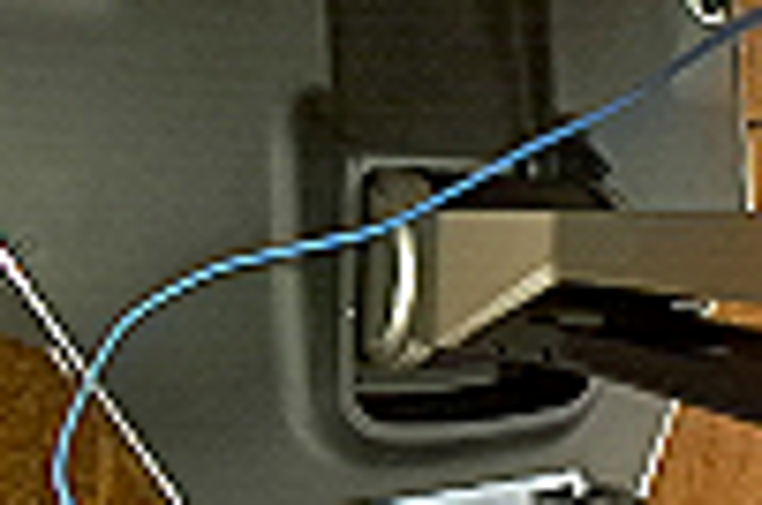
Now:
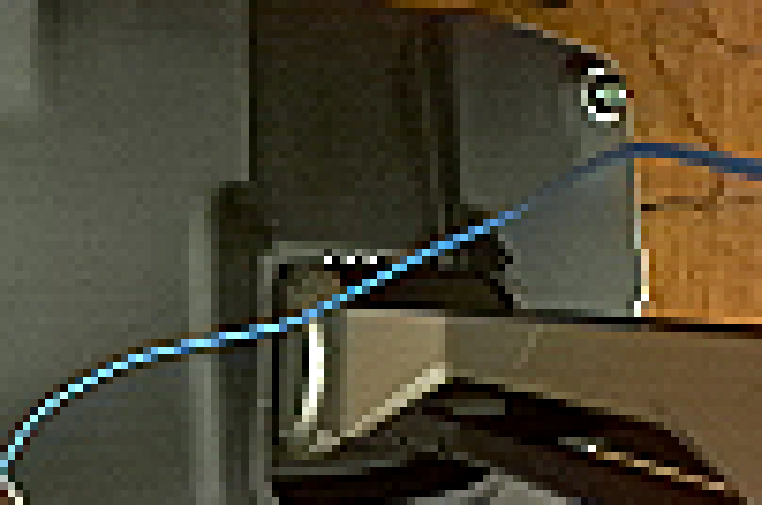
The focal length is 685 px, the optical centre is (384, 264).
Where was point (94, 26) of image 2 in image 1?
out of view
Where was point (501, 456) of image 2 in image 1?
[614, 362]
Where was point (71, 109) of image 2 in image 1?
[146, 9]
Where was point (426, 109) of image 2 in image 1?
[514, 9]
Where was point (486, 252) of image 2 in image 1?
[583, 160]
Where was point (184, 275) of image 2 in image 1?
[266, 184]
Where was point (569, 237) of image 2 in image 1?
[669, 149]
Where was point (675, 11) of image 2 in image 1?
out of view
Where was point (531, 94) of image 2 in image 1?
out of view
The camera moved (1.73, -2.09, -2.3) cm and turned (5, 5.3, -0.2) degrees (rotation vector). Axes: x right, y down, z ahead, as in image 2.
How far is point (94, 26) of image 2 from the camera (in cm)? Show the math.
In image 1: out of view, so can't triangulate
Depth by eye: about 45.7 cm
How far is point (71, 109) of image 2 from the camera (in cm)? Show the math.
In image 1: (146, 9)
Lens distortion: small
With the camera's turn undone = (146, 9) rotated by (-5, -5.3, 0.2) degrees = (81, 66)
Parallax in y = 66 - 109 = -43 px
Pixels from centre = 66 - 264 = -198 px
Depth = (focal length * move down - pixels from centre * move ahead) / parallax = (685 * (-2.09) - (-198) * (-2.3)) / (-43) = (-1431.65 - 455.4) / (-43) = -1887.05 / (-43) = 43.9 cm
